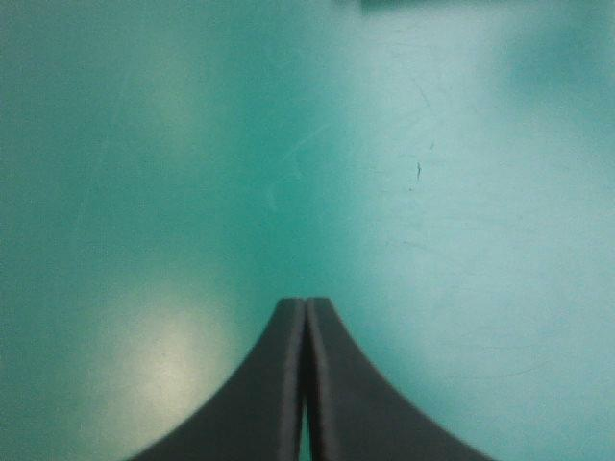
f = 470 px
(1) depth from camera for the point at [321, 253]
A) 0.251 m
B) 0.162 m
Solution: A
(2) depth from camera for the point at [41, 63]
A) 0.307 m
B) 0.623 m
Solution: A
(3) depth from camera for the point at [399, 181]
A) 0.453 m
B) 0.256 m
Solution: B
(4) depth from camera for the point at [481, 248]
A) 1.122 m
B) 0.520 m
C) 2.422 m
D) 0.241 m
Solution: D
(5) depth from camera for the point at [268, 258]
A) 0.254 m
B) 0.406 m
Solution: A
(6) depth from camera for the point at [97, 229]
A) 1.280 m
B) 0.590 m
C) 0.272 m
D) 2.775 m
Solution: C
